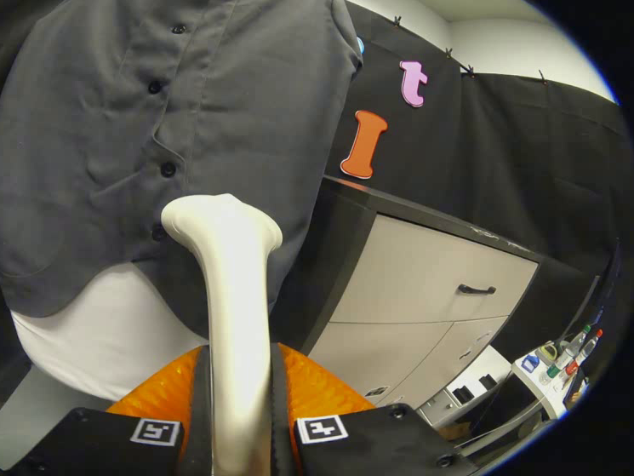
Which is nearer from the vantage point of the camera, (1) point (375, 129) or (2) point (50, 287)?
(2) point (50, 287)

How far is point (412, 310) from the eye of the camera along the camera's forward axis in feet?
1.28

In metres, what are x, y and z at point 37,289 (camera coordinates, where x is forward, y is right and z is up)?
(0.208, -0.338, -0.079)

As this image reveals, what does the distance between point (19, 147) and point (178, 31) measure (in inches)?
9.57

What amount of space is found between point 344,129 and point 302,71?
0.83 meters

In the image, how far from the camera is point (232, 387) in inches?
4.00

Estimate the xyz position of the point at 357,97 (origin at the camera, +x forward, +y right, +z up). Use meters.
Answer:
(1.035, 0.211, 0.665)

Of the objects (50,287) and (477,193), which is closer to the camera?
(50,287)

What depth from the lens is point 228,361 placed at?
11.0 centimetres

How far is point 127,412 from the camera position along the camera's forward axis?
5.9 cm

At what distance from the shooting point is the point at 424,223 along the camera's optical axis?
1.064ft

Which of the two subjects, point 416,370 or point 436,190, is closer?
point 416,370

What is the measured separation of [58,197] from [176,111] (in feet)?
0.56

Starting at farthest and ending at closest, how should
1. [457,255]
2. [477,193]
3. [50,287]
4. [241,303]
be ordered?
[477,193] → [457,255] → [50,287] → [241,303]

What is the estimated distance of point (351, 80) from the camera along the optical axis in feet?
1.00

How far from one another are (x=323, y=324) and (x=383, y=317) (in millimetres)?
93

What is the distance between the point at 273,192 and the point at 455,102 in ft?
5.04

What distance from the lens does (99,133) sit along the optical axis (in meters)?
0.21

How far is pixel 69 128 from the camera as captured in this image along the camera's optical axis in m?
0.19

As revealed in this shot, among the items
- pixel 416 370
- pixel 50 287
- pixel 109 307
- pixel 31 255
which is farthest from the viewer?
pixel 416 370

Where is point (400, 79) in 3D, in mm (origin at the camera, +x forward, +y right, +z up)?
(1086, 459, 837)

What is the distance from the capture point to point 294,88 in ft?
0.95

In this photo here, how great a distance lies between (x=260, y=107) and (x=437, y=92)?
138.1 cm
